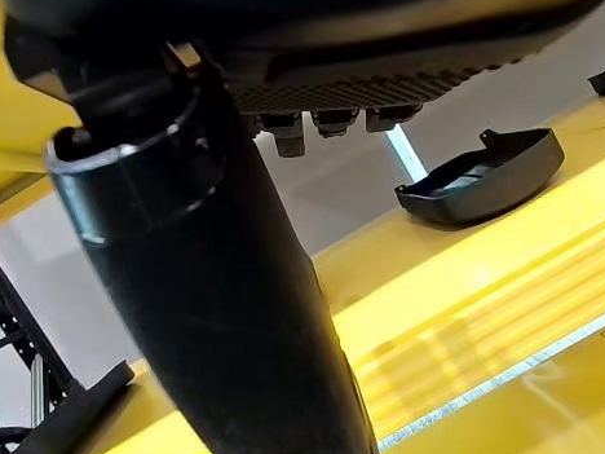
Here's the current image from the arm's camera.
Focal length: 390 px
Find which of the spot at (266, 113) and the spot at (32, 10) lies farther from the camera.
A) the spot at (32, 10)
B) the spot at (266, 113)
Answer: B
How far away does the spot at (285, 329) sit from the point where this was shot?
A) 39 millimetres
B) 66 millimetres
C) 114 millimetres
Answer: B
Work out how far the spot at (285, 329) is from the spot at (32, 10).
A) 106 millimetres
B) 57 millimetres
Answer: B
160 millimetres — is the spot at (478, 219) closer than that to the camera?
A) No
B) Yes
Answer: A
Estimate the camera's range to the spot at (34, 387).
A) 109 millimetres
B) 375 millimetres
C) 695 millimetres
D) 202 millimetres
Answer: C
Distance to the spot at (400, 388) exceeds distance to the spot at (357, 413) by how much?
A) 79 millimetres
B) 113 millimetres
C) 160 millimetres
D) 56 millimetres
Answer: C
